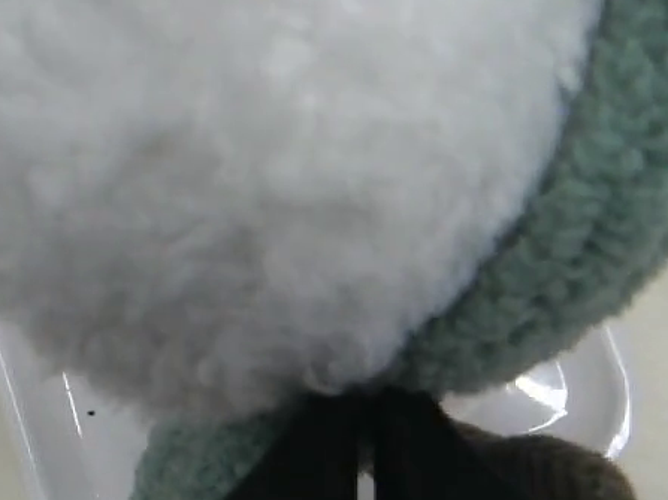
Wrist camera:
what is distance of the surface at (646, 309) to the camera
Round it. 25 cm
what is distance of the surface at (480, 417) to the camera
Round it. 25 cm
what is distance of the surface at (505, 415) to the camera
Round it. 25 cm
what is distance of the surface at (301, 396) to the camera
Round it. 11 cm
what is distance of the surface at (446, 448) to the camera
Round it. 9 cm
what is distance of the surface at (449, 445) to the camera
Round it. 9 cm
